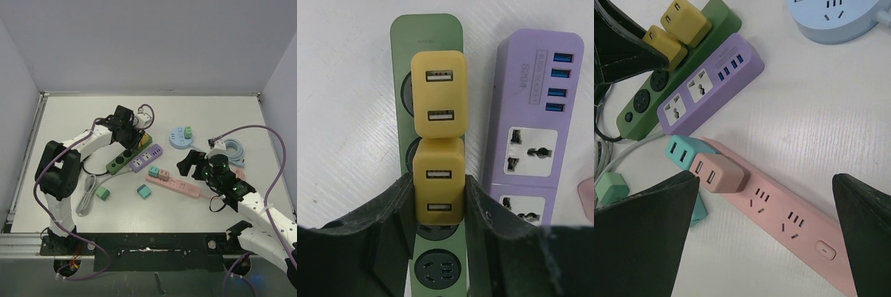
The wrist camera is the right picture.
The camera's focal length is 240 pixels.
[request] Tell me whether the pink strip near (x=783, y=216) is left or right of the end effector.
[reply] right
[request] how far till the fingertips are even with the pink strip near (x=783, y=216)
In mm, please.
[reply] 16 millimeters
